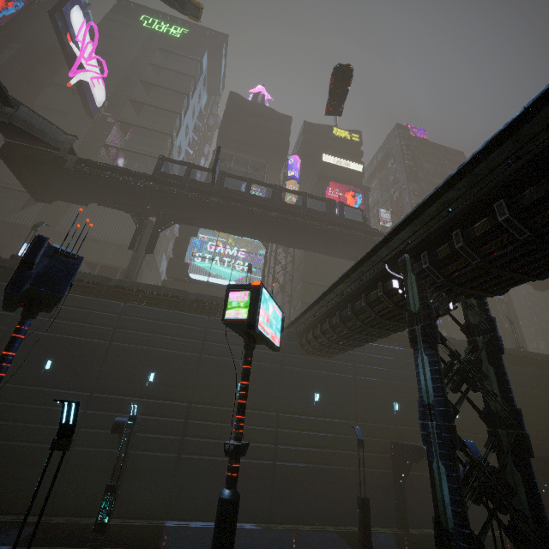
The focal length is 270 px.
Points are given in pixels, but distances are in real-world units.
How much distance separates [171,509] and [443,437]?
1598 centimetres

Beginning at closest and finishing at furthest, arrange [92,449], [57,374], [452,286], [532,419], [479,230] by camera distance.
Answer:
[479,230] → [452,286] → [92,449] → [57,374] → [532,419]

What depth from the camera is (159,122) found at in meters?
49.2

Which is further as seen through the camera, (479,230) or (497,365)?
(497,365)

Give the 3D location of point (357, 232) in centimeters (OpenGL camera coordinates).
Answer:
(874, 439, -2898)

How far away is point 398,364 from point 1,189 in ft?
173

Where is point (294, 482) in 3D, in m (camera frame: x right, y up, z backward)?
(1.30, -13.44, -17.73)

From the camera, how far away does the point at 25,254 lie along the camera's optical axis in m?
6.79

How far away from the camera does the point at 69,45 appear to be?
36.8 meters

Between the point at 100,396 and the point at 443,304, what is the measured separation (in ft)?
64.0

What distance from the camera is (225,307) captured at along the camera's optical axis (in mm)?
8172

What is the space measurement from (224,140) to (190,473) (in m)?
44.7

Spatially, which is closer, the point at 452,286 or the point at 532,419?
the point at 452,286

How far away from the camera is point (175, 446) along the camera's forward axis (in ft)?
55.3

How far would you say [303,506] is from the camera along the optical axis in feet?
56.7

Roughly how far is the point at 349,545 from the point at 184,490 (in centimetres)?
964

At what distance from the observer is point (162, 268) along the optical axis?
153 feet

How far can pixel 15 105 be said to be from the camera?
17000 millimetres

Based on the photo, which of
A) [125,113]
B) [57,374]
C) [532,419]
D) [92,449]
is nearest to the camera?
[92,449]

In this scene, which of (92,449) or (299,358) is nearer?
(92,449)

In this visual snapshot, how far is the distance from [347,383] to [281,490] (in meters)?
8.32

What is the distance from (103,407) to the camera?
1680 centimetres

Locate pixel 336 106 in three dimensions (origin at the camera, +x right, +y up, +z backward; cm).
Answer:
(584, 1576, -2580)
